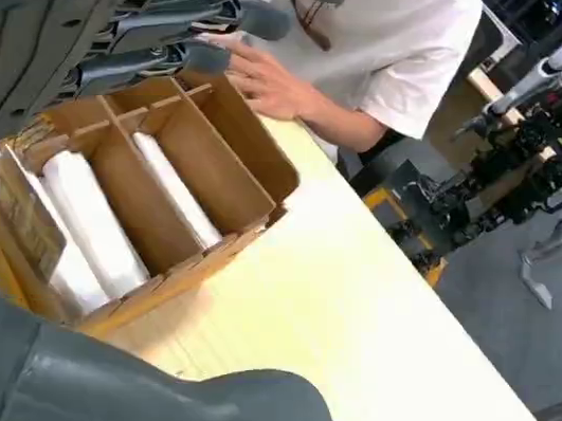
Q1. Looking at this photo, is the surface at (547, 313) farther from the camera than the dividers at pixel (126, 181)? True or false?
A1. True

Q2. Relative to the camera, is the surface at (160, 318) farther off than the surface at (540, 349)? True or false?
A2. False

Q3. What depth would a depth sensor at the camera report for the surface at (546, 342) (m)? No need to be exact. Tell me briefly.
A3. Somewhere near 2.8 meters.

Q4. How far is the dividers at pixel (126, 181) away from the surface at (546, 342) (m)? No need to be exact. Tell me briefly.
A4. It's about 3.1 meters.

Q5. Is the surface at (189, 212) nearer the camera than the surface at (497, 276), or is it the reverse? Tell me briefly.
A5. The surface at (189, 212) is closer.

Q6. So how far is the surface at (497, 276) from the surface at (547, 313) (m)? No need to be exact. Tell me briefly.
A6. Around 0.5 meters.

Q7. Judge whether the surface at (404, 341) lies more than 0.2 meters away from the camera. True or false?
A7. True

